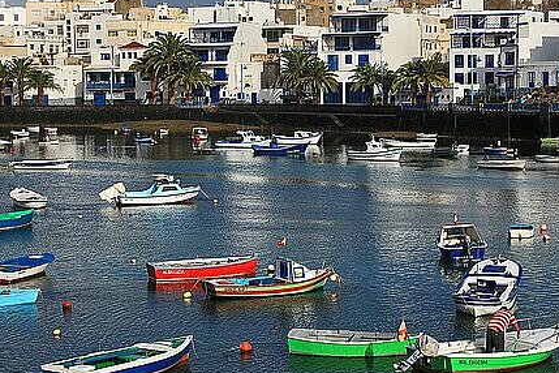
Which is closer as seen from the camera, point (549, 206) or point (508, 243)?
point (508, 243)

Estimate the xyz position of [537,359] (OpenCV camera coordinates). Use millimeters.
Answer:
(7496, 5018, 35172)

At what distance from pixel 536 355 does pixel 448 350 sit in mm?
2676

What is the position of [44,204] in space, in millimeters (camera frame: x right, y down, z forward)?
(-13715, 1029, 70237)

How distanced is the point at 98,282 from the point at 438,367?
695 inches

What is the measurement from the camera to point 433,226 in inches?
2428

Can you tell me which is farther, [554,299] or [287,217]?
[287,217]

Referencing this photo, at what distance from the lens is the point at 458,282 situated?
46823 millimetres

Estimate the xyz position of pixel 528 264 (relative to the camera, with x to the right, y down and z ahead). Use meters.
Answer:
(10.51, 3.28, 51.15)

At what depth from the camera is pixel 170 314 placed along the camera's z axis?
4173cm

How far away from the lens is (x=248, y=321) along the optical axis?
134 ft

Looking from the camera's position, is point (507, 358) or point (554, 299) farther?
point (554, 299)

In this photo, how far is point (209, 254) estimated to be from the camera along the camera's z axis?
53.5 m

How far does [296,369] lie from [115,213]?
34314 millimetres

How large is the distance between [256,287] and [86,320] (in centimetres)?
635

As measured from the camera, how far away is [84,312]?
42076 mm

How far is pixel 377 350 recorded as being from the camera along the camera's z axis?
1407 inches

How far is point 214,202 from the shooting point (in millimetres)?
72870

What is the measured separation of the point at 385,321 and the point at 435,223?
892 inches

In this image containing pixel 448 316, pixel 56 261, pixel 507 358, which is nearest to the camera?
pixel 507 358

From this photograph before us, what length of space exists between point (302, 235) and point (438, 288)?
14.5 metres

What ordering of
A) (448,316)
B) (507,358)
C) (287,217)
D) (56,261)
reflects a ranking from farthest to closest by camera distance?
(287,217) > (56,261) > (448,316) > (507,358)

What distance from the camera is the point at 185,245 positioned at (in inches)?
2221
